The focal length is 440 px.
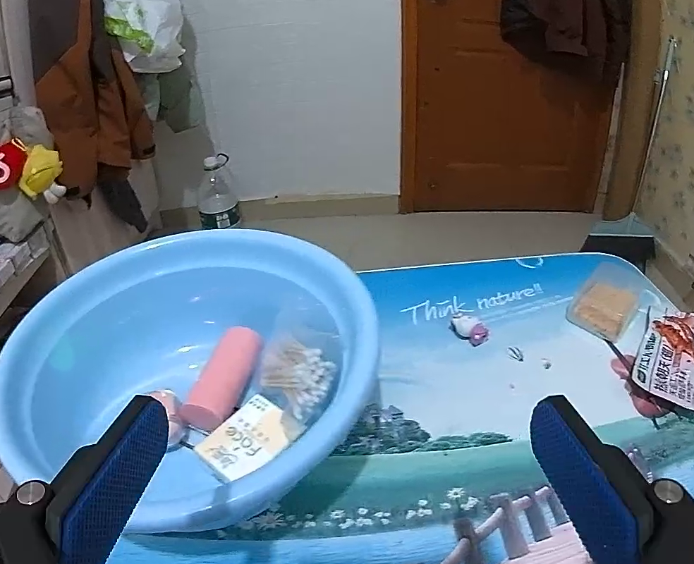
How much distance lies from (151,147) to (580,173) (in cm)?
169.8

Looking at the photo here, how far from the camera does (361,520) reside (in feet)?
0.793

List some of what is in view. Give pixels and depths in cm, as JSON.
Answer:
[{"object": "table", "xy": [420, 471], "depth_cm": 26.9}]

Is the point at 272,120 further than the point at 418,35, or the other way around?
the point at 272,120

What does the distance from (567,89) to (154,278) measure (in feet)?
5.616

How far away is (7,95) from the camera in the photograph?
0.695m

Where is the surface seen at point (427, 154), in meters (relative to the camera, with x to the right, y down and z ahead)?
(0.316, -0.501, 1.639)

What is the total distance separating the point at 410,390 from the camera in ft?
1.089

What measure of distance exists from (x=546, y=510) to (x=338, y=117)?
5.076 ft

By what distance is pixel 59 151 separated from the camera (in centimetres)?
85.4

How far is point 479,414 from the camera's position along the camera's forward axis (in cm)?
30.8

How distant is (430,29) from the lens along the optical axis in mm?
1353

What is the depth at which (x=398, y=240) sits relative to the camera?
162.3 centimetres

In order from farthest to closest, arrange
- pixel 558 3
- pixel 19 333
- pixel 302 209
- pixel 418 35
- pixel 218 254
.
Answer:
1. pixel 302 209
2. pixel 418 35
3. pixel 558 3
4. pixel 218 254
5. pixel 19 333

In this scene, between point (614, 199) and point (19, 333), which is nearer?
point (19, 333)

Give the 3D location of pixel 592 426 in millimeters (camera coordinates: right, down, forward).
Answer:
(190, 113, 284)

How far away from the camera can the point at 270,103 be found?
1519 mm

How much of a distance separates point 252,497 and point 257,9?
1.577 meters
